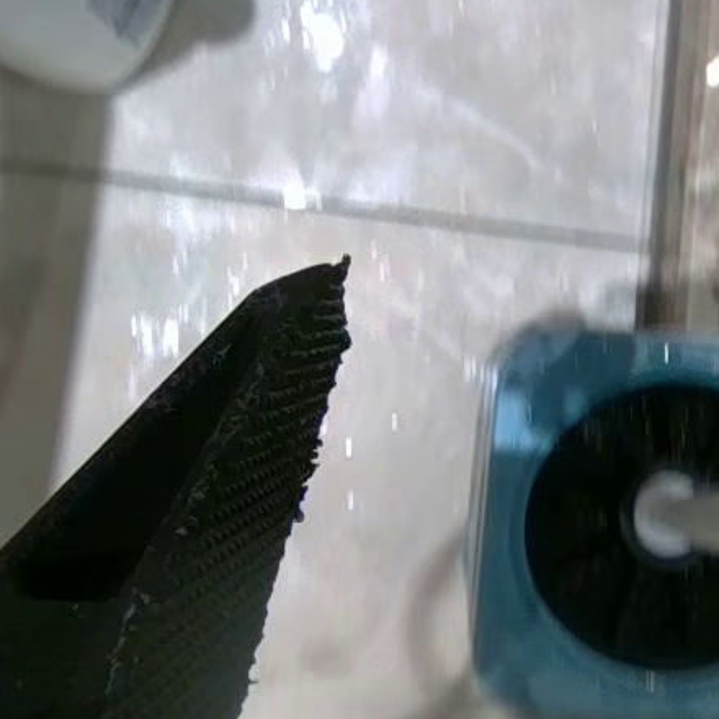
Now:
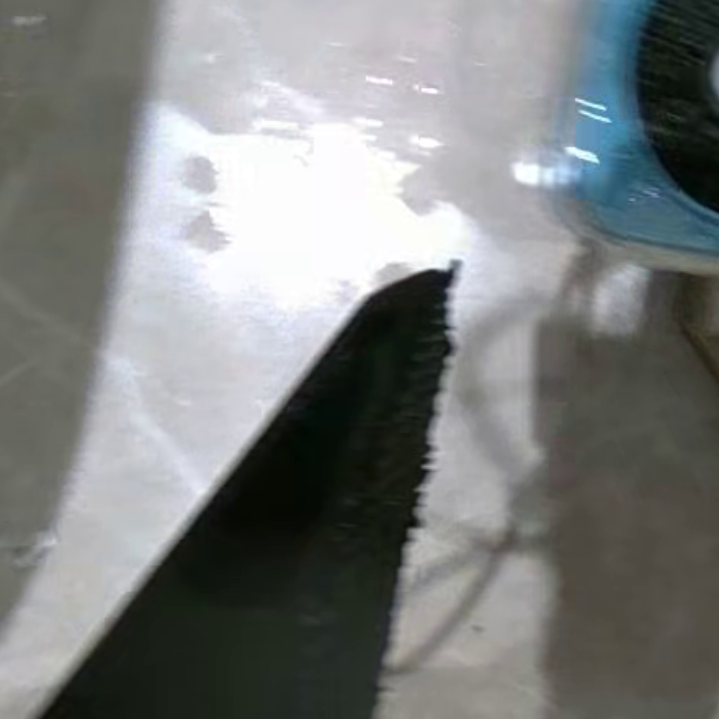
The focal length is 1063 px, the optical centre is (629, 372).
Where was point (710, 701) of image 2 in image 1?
out of view
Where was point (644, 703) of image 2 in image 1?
out of view
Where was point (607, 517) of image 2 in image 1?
out of view
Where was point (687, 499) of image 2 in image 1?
out of view
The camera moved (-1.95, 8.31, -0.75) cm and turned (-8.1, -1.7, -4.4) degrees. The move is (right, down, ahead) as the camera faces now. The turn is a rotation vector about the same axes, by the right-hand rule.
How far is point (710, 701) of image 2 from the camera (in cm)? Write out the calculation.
In image 1: out of view, so can't triangulate
Depth by eye ≈ 50.7 cm
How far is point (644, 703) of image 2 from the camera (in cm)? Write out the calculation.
In image 1: out of view, so can't triangulate
Depth by eye ≈ 50.3 cm
